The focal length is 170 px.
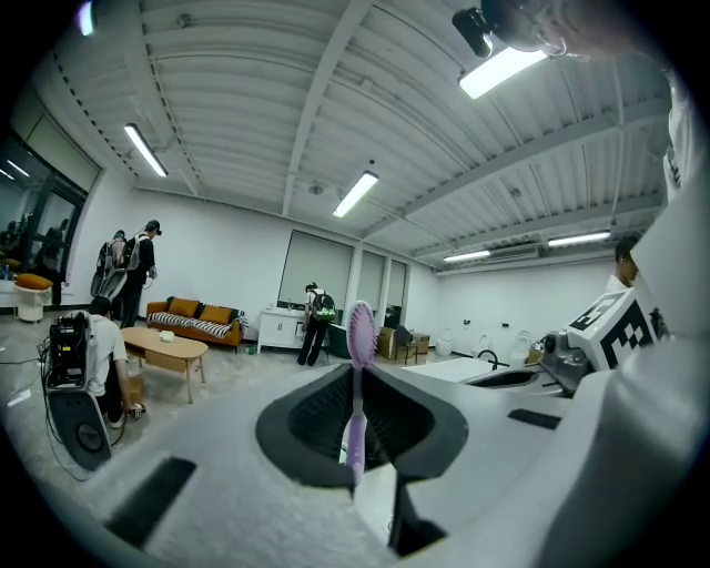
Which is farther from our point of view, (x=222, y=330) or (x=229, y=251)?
(x=229, y=251)

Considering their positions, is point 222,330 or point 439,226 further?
point 439,226

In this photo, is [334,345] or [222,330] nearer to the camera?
[222,330]

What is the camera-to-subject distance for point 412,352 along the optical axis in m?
3.767

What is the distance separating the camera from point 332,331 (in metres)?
3.367

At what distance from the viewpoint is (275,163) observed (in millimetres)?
1979

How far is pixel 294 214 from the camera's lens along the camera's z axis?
3.283m

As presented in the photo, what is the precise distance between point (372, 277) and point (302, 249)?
76.35 inches

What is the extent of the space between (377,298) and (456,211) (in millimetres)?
2842

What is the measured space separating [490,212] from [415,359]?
3412 millimetres

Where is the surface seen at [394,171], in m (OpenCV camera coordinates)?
(0.519, -1.494, 1.954)

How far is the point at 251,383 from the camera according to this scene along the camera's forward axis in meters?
1.620

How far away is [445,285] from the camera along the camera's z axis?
5.159 metres

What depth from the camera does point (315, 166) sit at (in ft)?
6.687

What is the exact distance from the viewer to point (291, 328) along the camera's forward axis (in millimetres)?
2876

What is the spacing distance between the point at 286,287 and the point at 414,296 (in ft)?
11.528

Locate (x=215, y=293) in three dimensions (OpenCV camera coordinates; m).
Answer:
(-2.716, 0.190, 2.714)

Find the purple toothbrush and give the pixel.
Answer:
[361, 332]
